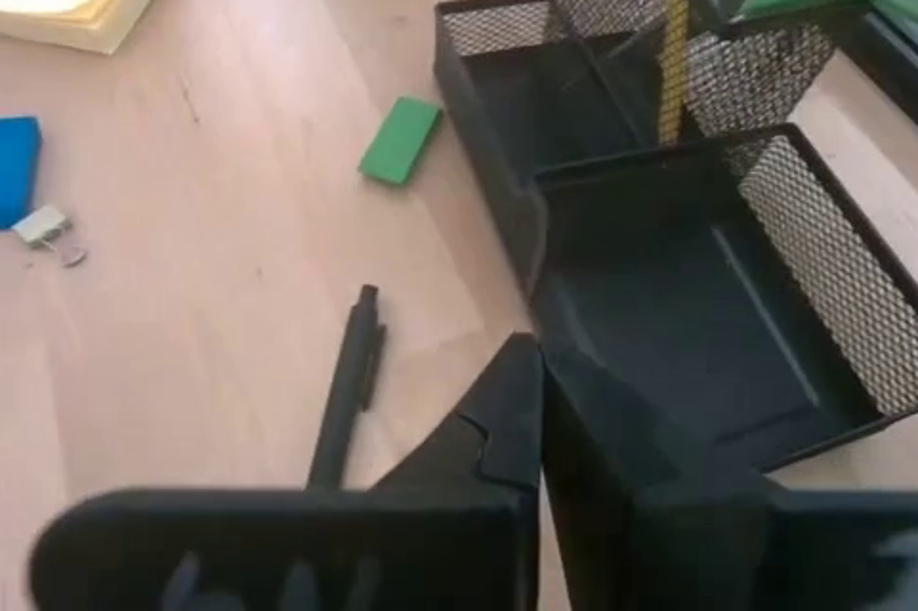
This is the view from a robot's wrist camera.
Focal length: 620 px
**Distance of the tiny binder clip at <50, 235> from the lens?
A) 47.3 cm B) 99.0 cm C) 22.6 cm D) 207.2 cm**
C)

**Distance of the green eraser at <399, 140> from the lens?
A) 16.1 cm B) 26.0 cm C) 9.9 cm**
B)

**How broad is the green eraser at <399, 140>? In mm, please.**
22 mm

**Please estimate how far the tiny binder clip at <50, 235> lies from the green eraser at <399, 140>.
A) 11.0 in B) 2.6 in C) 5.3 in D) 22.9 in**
C)

